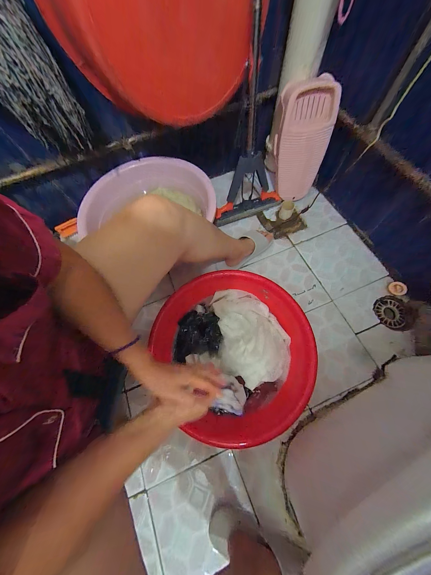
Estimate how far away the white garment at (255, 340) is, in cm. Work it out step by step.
Edges: (250, 293), (250, 390)
Real size ≈ 28.0 cm
Size in pixels = 390 − 293 = 97 px
Focal length ≈ 190 px
Distance from the camera = focal length × real size ÷ size in pixels = 190 × 28.0 ÷ 97 = 54.8 cm
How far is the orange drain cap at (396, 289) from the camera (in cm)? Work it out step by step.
Edges: (387, 288), (407, 288)
Real size ≈ 7.0 cm
Size in pixels = 407 − 387 = 20 px
Distance from the camera = focal length × real size ÷ size in pixels = 190 × 7.0 ÷ 20 = 66.5 cm
